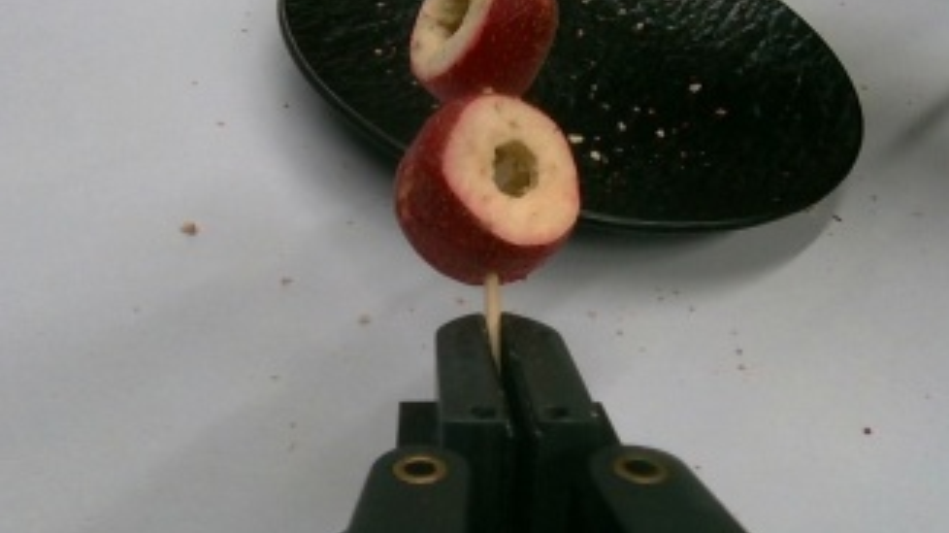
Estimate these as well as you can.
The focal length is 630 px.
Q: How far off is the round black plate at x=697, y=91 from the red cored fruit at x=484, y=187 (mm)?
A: 186 mm
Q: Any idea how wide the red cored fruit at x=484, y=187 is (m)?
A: 0.026 m
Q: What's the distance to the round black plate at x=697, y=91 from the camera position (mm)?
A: 235 mm
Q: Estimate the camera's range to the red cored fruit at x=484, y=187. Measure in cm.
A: 8.9 cm
